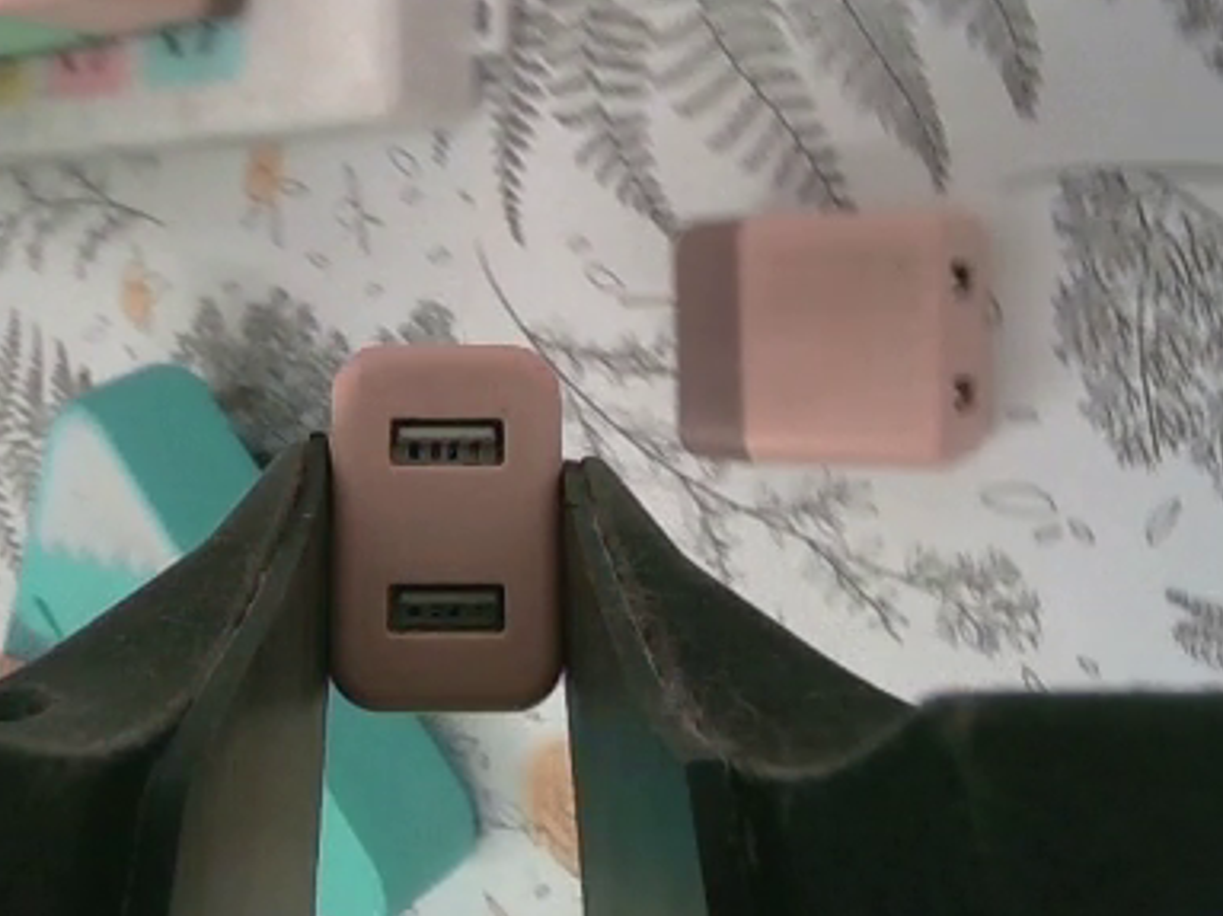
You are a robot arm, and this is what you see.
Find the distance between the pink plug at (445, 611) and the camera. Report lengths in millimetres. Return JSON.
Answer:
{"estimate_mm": 135}
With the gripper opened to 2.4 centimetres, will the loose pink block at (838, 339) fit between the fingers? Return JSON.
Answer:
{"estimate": false}
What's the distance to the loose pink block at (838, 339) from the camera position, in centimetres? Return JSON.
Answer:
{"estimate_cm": 19.4}
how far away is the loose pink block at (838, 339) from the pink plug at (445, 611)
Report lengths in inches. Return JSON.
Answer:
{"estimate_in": 3.5}
